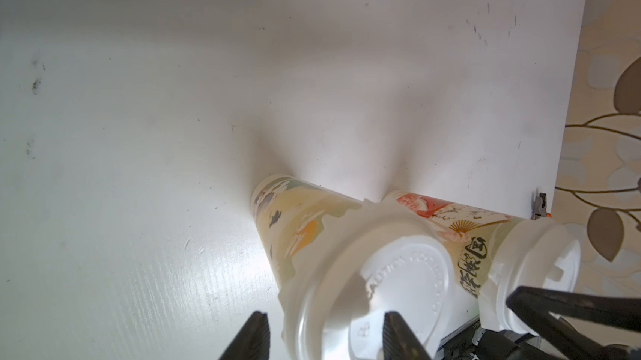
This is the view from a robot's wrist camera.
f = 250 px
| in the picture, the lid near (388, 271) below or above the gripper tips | above |
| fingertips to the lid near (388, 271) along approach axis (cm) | 2.0 |
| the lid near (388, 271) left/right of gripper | right |
